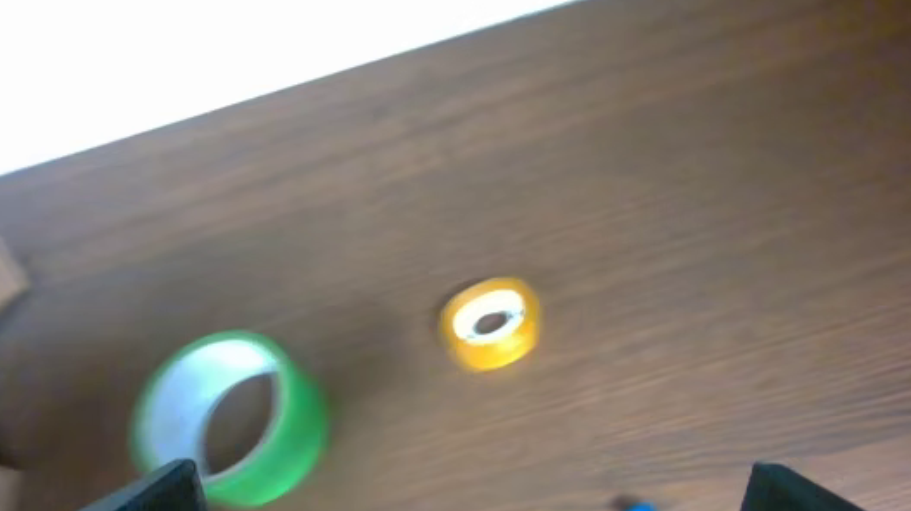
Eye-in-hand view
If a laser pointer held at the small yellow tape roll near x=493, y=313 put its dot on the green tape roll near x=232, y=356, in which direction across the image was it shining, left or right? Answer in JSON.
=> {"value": "left"}
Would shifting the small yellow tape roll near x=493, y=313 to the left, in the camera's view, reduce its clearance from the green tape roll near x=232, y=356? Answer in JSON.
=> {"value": "yes"}
